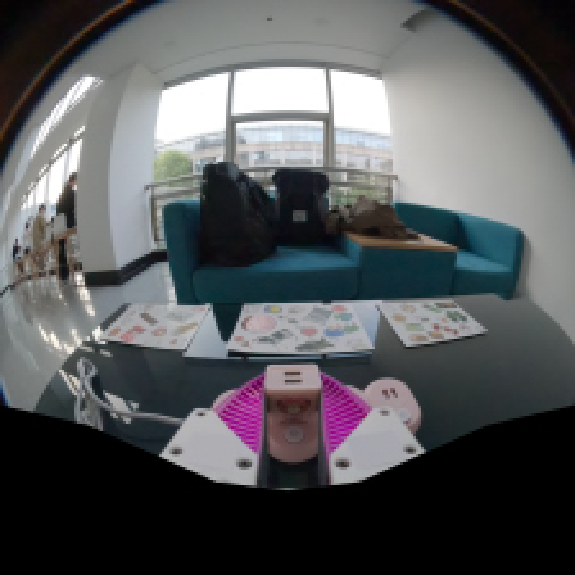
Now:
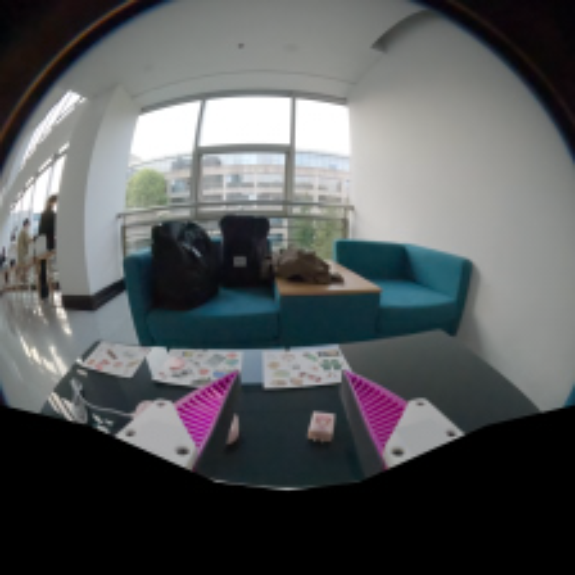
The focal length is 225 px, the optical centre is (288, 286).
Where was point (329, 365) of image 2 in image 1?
[456, 317]
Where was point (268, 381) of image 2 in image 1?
[405, 336]
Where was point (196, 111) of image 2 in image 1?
[225, 82]
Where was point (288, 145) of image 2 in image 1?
[327, 113]
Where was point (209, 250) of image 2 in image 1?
[265, 202]
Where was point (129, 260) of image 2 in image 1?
[171, 208]
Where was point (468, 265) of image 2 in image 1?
[521, 236]
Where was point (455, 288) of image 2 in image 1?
[511, 258]
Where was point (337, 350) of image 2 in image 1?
[452, 302]
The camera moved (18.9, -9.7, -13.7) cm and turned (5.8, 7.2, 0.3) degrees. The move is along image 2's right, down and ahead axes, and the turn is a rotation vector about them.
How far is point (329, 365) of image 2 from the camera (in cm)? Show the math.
Same point in image 1: (456, 317)
Lens distortion: too large to triangulate
Estimated depth: about 52.5 cm
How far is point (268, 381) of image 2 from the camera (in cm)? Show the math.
Same point in image 1: (405, 336)
Lens distortion: too large to triangulate
Estimated depth: about 46.5 cm
